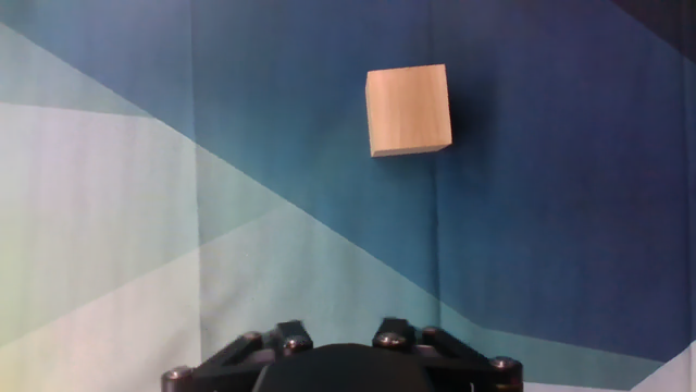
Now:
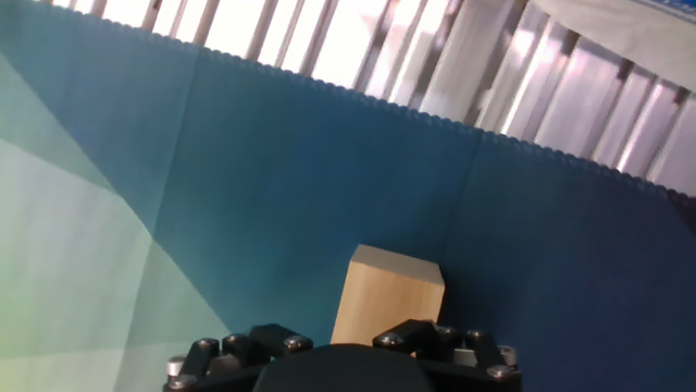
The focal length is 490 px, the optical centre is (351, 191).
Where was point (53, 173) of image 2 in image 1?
[92, 119]
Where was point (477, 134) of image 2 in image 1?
out of view
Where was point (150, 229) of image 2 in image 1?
[191, 136]
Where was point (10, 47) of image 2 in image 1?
[25, 28]
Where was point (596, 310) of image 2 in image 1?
[561, 73]
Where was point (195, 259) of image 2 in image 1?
[237, 149]
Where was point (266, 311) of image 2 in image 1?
[310, 170]
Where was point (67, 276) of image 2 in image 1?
[130, 203]
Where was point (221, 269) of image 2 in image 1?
[261, 149]
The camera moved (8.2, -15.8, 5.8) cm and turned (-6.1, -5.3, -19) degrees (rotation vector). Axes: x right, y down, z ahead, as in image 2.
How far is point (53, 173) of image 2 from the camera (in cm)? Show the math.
In image 1: (92, 119)
Lens distortion: small
With the camera's turn undone = (92, 119) rotated by (6.1, 5.3, 19) degrees = (185, -3)
Disparity in y = -3 - 173 = -176 px
Pixels from centre = -3 - 191 = -194 px
Depth = (focal length × move down - pixels from centre × move ahead) / disparity = (490 × (-15.8) - (-194) × 5.8) / (-176) = (-7742 - (-1125.2)) / (-176) = -6616.8 / (-176) = 37.6 cm
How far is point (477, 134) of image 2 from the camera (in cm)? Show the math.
In image 1: out of view, so can't triangulate
Depth by eye ≈ 34.4 cm
